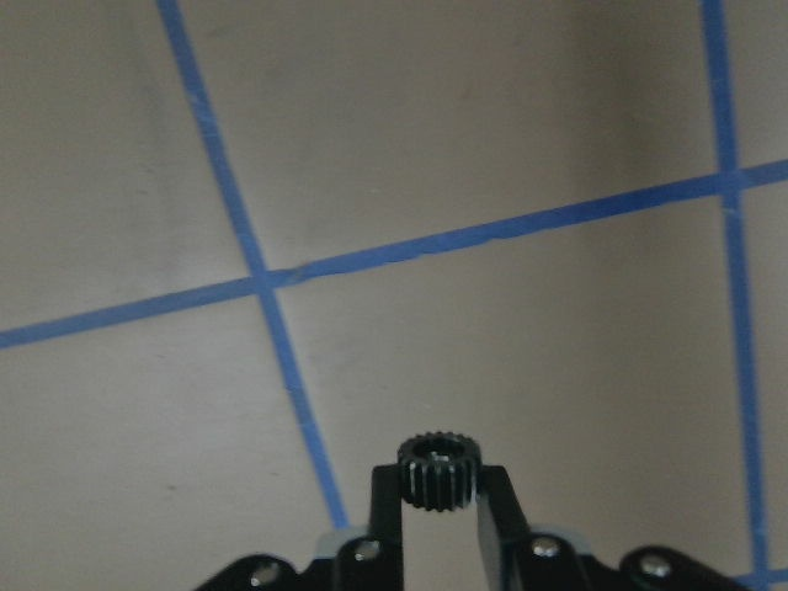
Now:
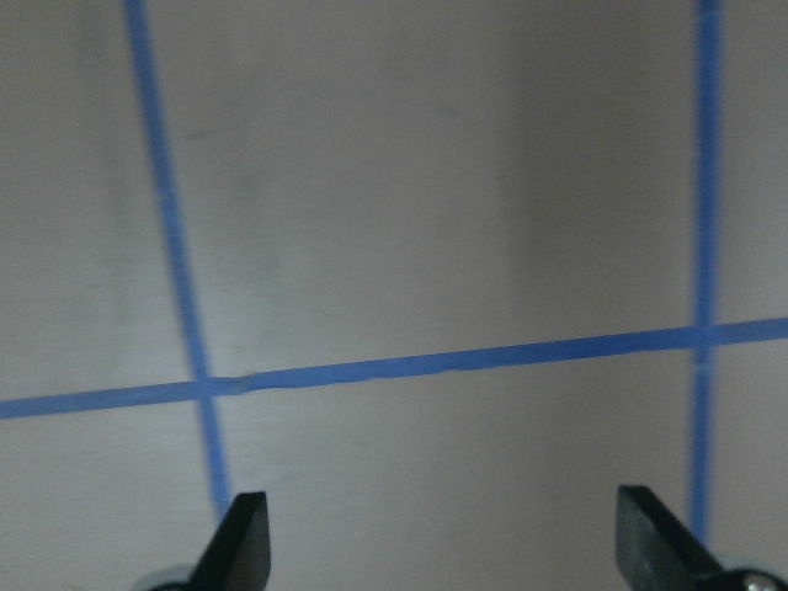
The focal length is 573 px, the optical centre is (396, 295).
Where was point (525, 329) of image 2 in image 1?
[561, 191]
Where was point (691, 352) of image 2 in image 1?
[721, 198]
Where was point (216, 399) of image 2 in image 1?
[276, 291]
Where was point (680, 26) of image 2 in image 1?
out of view
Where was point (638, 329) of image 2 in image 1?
[670, 179]
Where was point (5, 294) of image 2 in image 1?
[62, 212]
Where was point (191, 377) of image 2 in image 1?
[249, 272]
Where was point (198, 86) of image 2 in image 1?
out of view
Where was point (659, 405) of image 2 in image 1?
[693, 252]
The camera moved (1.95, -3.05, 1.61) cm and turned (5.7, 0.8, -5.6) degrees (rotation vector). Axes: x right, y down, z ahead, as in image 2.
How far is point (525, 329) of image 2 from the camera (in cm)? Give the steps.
In image 1: (561, 191)
Lens distortion: small
With the camera's turn undone = (561, 191) rotated by (-5.7, -0.8, 5.6) degrees = (557, 265)
Shift in y = 265 - 329 = -64 px
Pixels from centre = 265 - 295 = -30 px
Depth = (focal length * move down - pixels from centre * move ahead) / shift = (573 * (-3.05) - (-30) * 1.61) / (-64) = (-1747.65 - (-48.3)) / (-64) = -1699.35 / (-64) = 26.6 cm
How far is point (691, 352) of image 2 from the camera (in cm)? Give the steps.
In image 1: (721, 198)
Lens distortion: small
With the camera's turn undone = (721, 198) rotated by (-5.7, -0.8, 5.6) degrees = (713, 287)
Shift in y = 287 - 352 = -65 px
Pixels from centre = 287 - 295 = -8 px
Depth = (focal length * move down - pixels from centre * move ahead) / shift = (573 * (-3.05) - (-8) * 1.61) / (-65) = (-1747.65 - (-12.88)) / (-65) = -1734.77 / (-65) = 26.7 cm
